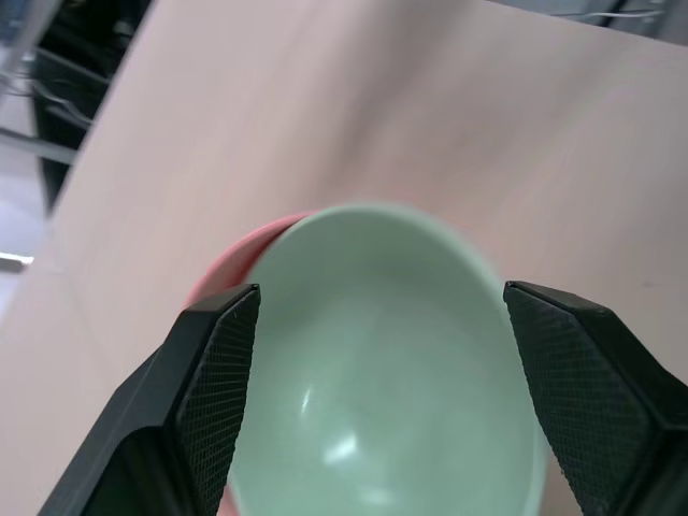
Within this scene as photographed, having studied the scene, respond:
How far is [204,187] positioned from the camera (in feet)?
1.108

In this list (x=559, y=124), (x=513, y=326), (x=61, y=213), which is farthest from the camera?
(x=61, y=213)

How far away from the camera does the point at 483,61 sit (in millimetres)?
208

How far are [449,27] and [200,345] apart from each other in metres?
0.222

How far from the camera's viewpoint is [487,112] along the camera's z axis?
0.202 m

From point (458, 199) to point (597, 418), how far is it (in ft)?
0.475

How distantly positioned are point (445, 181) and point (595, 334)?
0.486 ft

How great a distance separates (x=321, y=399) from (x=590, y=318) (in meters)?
0.138

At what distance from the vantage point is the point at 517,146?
19.0cm

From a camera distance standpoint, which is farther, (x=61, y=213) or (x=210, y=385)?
(x=61, y=213)

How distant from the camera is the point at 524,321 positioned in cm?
9.2

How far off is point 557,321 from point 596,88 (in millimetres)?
145

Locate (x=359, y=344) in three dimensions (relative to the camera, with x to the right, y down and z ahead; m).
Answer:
(0.007, 0.036, 0.183)

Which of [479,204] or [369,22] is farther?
[369,22]

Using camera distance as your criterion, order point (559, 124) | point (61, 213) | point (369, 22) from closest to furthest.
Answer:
point (559, 124) < point (369, 22) < point (61, 213)

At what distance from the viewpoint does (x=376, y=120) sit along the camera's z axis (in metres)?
0.241

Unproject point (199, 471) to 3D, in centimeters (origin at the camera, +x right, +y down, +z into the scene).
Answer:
(-2.2, 3.2, 6.4)

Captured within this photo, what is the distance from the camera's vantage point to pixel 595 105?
0.572ft

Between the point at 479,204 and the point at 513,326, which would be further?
the point at 479,204

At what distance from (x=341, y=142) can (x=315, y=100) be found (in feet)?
0.139

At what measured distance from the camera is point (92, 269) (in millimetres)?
443

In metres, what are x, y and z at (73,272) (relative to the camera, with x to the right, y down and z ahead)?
(-0.304, 0.013, 0.472)

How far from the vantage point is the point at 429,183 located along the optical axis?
0.212 meters
